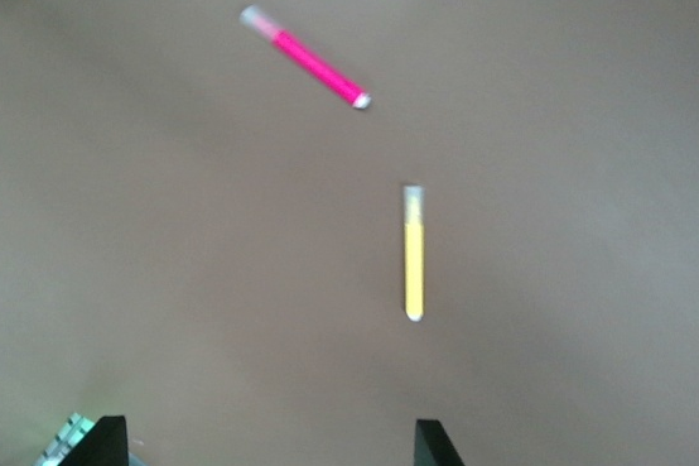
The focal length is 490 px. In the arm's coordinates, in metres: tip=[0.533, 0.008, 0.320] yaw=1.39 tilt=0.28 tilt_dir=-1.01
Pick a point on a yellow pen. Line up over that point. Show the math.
Yellow pen: pixel (413, 193)
Going straight down, the gripper lands at: (364, 215)
Gap right in the image ≈ 0.045 m
Gap up in the image ≈ 0.022 m
Image right, in the arm's axes = (cos(yaw), sin(yaw)) = (cos(1.39), sin(1.39)) = (0.180, 0.984)
Image up, in the arm's axes = (-sin(yaw), cos(yaw)) = (-0.984, 0.180)
Move = gap right × image right + gap up × image up = 0.045 × (0.180, 0.984) + 0.022 × (-0.984, 0.180) = (-0.014, 0.048) m
New position = tip + move = (0.533, 0.008) + (-0.014, 0.048) = (0.519, 0.056) m
Distance to move = √((-0.014)² + 0.048²) = 0.050 m
Lined up to begin with (within 0.02 m)? 0.050 ≥ 0.02, so no
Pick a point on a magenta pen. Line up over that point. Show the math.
Magenta pen: pixel (252, 18)
Going straight down, the gripper lands at: (364, 215)
Gap right in the image ≈ -0.103 m
Gap up in the image ≈ 0.175 m
Image right, in the arm's axes = (cos(yaw), sin(yaw)) = (cos(1.39), sin(1.39)) = (0.180, 0.984)
Image up, in the arm's axes = (-sin(yaw), cos(yaw)) = (-0.984, 0.180)
Move = gap right × image right + gap up × image up = -0.103 × (0.180, 0.984) + 0.175 × (-0.984, 0.180) = (-0.191, -0.070) m
New position = tip + move = (0.533, 0.008) + (-0.191, -0.070) = (0.342, -0.062) m
Distance to move = √((-0.191)² + (-0.070)²) = 0.203 m
Lined up to begin with (within 0.02 m)? 0.203 ≥ 0.02, so no
